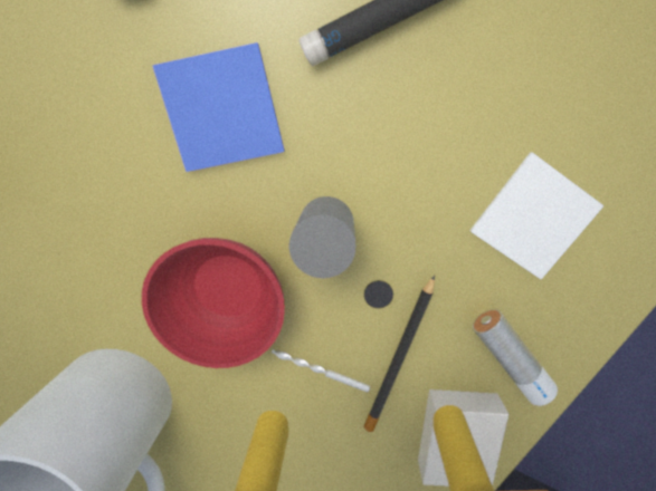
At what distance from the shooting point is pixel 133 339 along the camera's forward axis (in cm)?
28.3

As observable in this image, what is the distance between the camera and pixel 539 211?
241 mm

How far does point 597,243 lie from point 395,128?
14.9cm

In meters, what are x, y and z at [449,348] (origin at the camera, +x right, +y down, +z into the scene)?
(0.084, 0.071, 0.275)

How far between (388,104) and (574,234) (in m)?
0.14

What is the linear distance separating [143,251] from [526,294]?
0.25 metres

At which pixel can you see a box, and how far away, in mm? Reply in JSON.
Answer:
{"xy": [481, 423], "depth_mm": 265}

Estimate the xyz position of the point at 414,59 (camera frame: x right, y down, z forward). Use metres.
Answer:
(0.048, -0.103, 0.222)

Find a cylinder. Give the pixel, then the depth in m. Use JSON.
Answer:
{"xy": [323, 238], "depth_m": 0.203}

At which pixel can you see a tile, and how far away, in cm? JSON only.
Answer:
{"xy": [535, 215], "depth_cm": 24.2}

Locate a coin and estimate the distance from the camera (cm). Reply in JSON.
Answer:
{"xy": [378, 294], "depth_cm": 26.3}

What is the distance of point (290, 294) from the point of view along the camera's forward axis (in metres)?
0.27

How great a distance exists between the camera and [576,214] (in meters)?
0.24

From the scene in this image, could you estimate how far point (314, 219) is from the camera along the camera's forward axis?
20.1 cm

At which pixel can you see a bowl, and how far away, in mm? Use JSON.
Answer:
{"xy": [214, 302], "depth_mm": 268}

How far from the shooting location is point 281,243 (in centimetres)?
25.8

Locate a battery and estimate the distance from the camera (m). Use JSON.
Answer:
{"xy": [514, 357], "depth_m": 0.251}

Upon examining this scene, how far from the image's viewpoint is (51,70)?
0.767 ft

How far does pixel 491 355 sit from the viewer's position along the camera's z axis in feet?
0.90

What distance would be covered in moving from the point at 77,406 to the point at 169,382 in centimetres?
6.4
